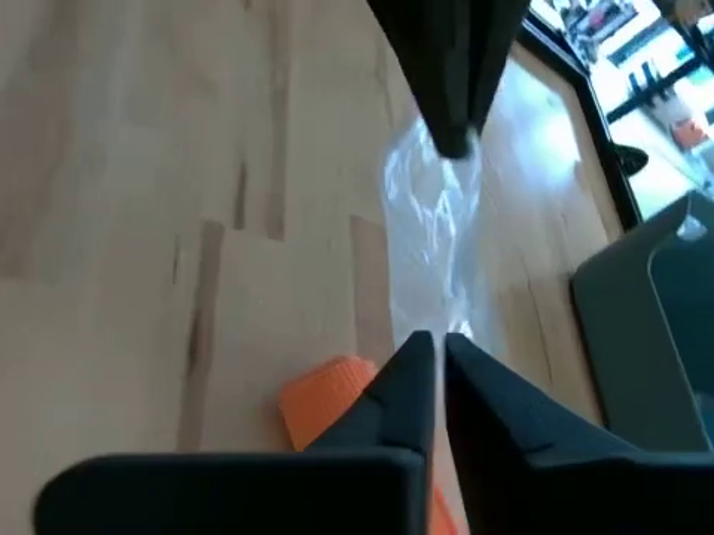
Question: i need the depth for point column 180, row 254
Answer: Roughly 225 mm from the viewpoint.

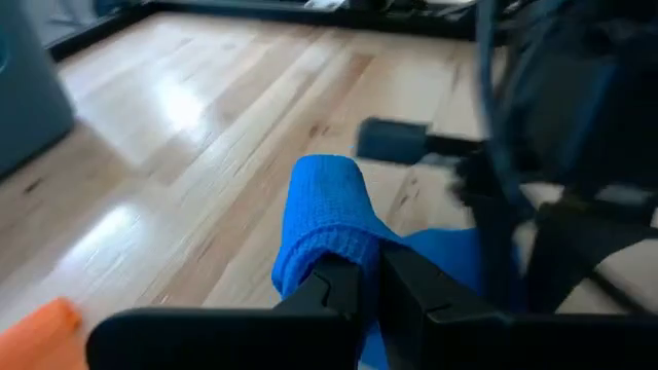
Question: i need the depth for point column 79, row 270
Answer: Roughly 217 mm from the viewpoint.

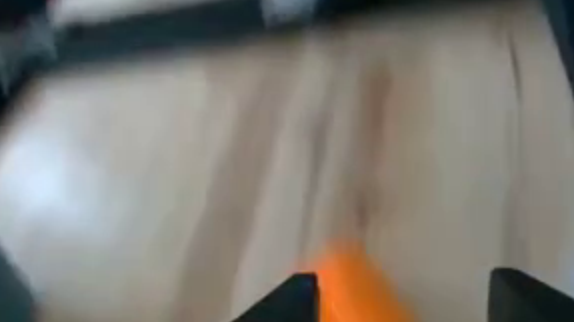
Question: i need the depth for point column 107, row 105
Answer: Roughly 642 mm from the viewpoint.

